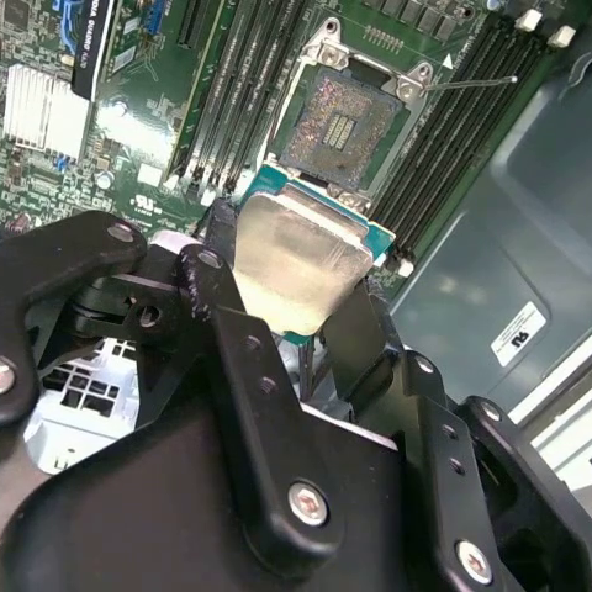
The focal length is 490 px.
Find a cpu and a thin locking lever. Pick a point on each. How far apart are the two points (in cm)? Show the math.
Cpu: at (300, 264), depth ≈ 14.6 cm
Thin locking lever: at (472, 83), depth ≈ 26.0 cm
Difference across the image ≈ 14.6 cm
Depth difference = 26.0 − 14.6 = 11.4 cm
Straight-line distance = √(difference across the image² + depth difference²) = √(14.6² + 11.4²) = 18.5 cm
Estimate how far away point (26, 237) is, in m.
0.088
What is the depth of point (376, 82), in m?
0.264
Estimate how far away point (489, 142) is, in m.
0.284
